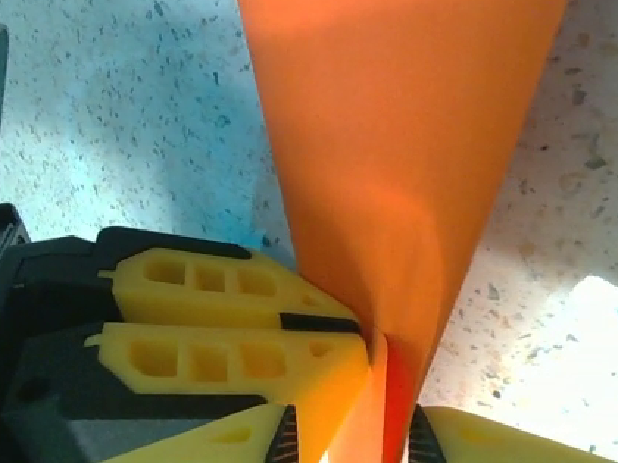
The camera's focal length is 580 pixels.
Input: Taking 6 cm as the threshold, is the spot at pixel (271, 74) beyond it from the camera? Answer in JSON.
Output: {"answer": true}
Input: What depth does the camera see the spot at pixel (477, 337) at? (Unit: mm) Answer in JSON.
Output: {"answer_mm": 127}
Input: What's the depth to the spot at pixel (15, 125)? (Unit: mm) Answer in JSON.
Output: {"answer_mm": 279}
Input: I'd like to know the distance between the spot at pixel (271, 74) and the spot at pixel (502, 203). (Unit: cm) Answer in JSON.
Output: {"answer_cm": 6.4}
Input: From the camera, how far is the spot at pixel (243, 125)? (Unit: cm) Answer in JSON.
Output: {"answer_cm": 16.0}
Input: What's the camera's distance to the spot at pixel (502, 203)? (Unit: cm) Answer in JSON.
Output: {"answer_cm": 11.1}
